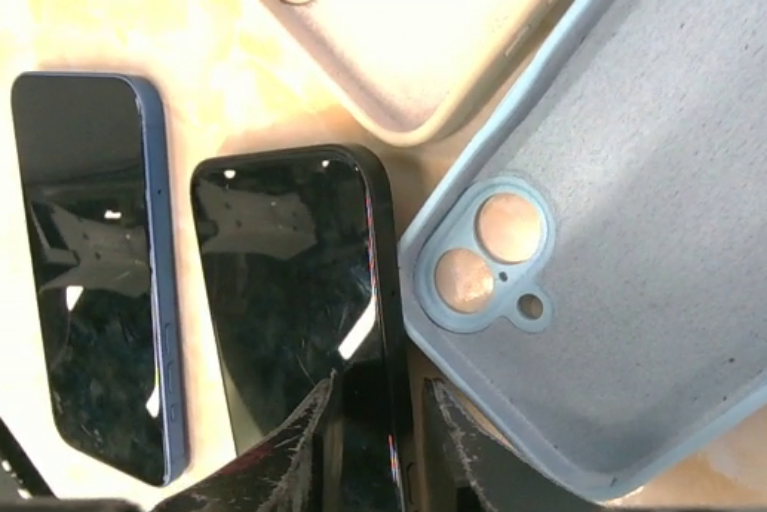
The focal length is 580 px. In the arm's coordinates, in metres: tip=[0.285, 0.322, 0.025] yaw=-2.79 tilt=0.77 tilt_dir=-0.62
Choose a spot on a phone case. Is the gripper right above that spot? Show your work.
Phone case: pixel (686, 141)
Going straight down, the gripper lands at: (385, 392)
Offset right in the image ≈ 0.062 m
Offset up in the image ≈ 0.061 m
Image right, in the arm's axes = (cos(yaw), sin(yaw)) = (cos(-2.79), sin(-2.79)) = (-0.939, -0.344)
Image up, in the arm's axes = (-sin(yaw), cos(yaw)) = (0.344, -0.939)
Move = offset right × image right + offset up × image up = 0.062 × (-0.939, -0.344) + 0.061 × (0.344, -0.939) = (-0.037, -0.079) m
Target = tip + move = (0.285, 0.322) + (-0.037, -0.079) = (0.248, 0.243) m
Length of the move = √((-0.037)² + (-0.079)²) = 0.087 m
Lined up (within 0.02 m)? 0.087 ≥ 0.02, so no
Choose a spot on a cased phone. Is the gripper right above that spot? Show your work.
Cased phone: pixel (89, 129)
Going straight down, the gripper lands at: (385, 392)
Offset right in the image ≈ -0.114 m
Offset up in the image ≈ 0.066 m
Image right, in the arm's axes = (cos(yaw), sin(yaw)) = (cos(-2.79), sin(-2.79)) = (-0.939, -0.344)
Image up, in the arm's axes = (-sin(yaw), cos(yaw)) = (0.344, -0.939)
Move = offset right × image right + offset up × image up = -0.114 × (-0.939, -0.344) + 0.066 × (0.344, -0.939) = (0.130, -0.023) m
Target = tip + move = (0.285, 0.322) + (0.130, -0.023) = (0.415, 0.299) m
Length of the move = √(0.130² + (-0.023)²) = 0.132 m
Lined up (within 0.02 m)? 0.132 ≥ 0.02, so no
